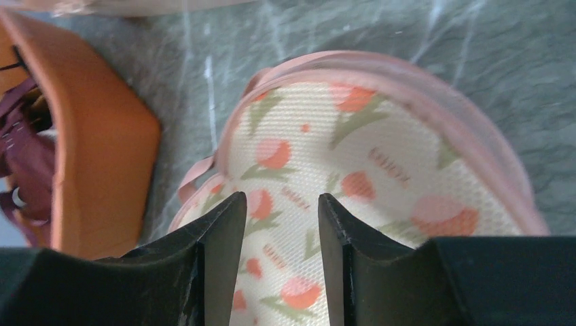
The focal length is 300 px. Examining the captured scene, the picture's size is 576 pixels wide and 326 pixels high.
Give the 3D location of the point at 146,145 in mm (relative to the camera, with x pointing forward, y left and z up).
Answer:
(331, 166, 18)

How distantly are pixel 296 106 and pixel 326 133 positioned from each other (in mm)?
23

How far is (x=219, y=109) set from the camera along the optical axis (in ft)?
0.906

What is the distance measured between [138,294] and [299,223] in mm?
148

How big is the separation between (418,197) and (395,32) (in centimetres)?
9.4

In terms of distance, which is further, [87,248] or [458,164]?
[87,248]

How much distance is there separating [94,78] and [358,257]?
37.3 centimetres

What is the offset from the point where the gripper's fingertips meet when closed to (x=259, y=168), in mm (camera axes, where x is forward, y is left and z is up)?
(53, 17, 14)

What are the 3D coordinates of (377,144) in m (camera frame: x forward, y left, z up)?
(0.152, -0.043, 0.009)

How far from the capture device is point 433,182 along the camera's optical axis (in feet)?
0.455

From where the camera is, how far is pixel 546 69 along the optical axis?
128 millimetres

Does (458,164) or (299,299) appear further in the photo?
(299,299)

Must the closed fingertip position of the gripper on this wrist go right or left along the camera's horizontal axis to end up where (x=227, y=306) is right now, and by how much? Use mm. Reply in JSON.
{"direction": "left", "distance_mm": 18}

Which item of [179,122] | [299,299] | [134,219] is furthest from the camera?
[134,219]

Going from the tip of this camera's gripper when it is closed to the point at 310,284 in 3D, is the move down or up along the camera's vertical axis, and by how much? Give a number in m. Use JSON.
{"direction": "down", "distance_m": 0.062}

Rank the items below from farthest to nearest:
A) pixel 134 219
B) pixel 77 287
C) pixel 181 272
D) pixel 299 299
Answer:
pixel 134 219, pixel 299 299, pixel 181 272, pixel 77 287

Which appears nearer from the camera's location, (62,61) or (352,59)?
(352,59)

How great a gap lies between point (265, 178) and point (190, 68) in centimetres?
16.7

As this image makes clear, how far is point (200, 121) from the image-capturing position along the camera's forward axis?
0.296m

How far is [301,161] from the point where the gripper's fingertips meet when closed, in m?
0.041

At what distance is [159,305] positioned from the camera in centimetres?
5.7

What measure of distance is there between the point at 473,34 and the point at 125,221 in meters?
0.395

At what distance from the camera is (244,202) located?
14.0cm

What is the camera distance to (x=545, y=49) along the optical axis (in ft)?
0.418

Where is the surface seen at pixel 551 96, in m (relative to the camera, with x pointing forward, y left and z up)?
(0.128, -0.113, 0.029)

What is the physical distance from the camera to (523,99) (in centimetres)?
13.4

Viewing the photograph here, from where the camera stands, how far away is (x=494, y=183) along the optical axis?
123 millimetres
